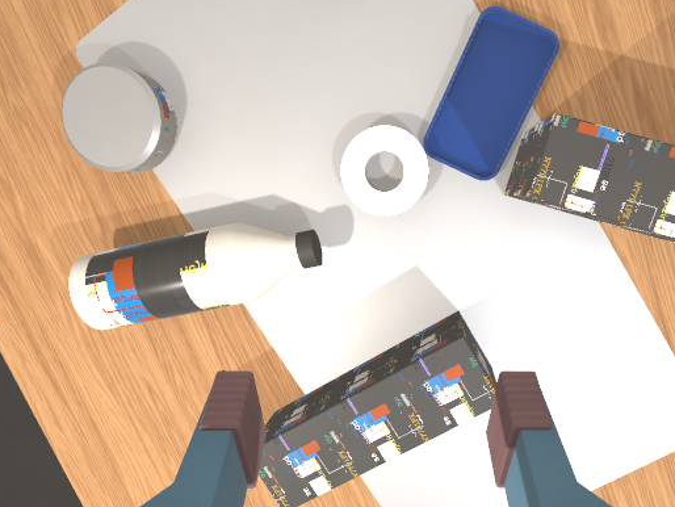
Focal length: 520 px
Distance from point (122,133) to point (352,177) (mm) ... 188
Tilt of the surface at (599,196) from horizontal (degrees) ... 0
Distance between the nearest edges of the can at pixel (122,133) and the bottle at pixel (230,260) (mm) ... 60
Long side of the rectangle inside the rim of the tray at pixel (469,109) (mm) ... 117
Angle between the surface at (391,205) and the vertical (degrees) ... 90
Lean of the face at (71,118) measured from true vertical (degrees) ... 89
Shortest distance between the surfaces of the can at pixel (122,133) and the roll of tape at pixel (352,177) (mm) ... 148
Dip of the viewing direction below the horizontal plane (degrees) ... 77
